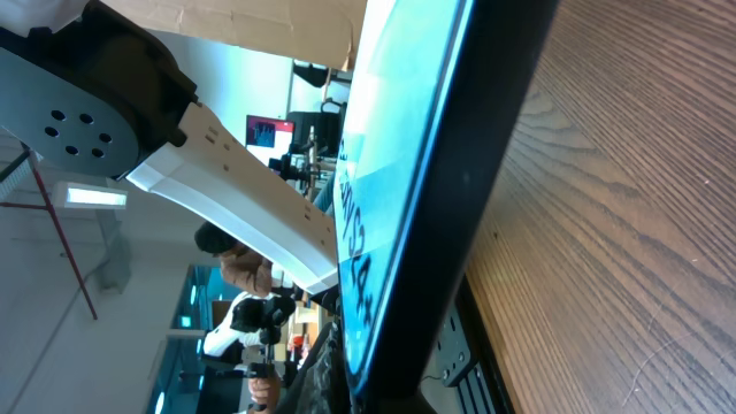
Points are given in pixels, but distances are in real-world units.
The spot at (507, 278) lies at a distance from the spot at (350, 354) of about 32.3 cm.
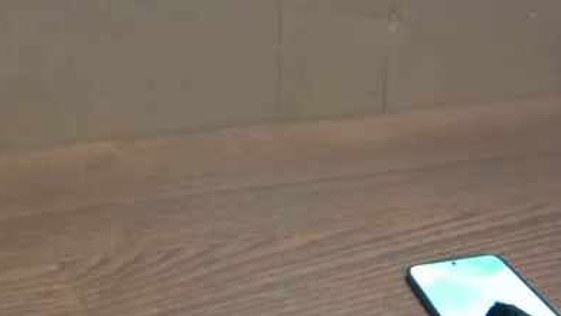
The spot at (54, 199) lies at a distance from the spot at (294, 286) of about 27.9 cm.
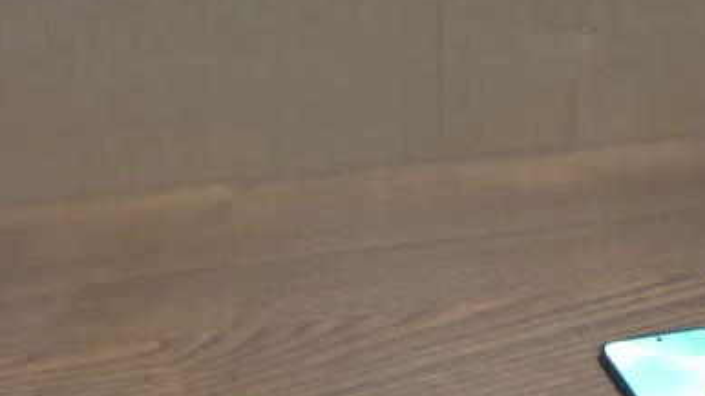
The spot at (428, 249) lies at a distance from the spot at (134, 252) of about 24.9 cm.
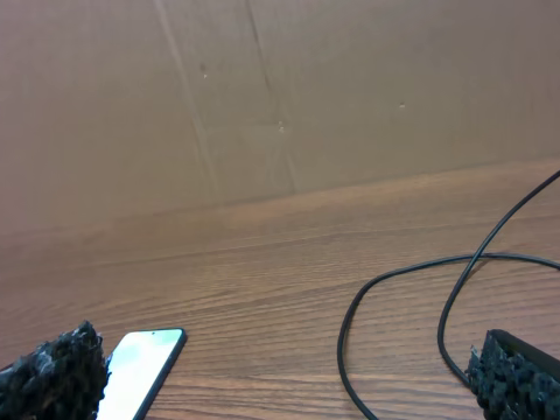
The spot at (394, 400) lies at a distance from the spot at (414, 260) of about 17.4 cm.
